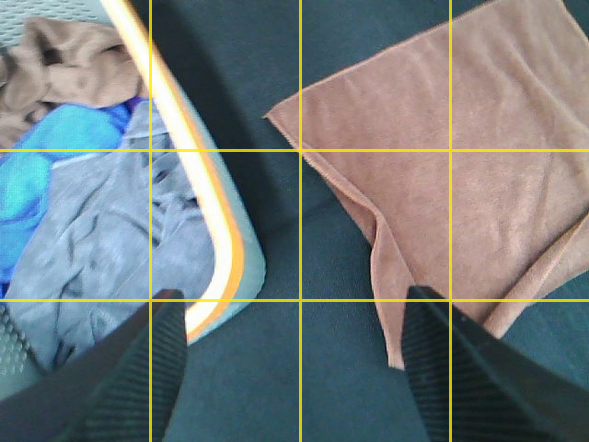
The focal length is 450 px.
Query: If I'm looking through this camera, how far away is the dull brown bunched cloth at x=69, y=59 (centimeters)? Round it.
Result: That's 46 centimeters.
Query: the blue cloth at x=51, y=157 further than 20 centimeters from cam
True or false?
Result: True.
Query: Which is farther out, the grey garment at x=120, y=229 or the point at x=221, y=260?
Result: The grey garment at x=120, y=229 is further.
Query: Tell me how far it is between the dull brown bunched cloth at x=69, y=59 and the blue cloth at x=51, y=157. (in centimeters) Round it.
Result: They're about 10 centimeters apart.
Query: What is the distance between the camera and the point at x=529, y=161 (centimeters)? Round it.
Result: Somewhere near 44 centimeters.
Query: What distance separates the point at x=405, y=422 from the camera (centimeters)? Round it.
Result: It's roughly 42 centimeters from the lens.
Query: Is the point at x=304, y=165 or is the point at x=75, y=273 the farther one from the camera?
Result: Farther: the point at x=304, y=165
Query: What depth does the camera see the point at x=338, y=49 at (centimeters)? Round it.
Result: It's roughly 49 centimeters from the lens.
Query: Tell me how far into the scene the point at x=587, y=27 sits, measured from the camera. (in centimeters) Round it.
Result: The depth is 46 centimeters.
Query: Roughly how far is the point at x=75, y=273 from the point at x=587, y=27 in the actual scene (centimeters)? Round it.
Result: Approximately 55 centimeters.
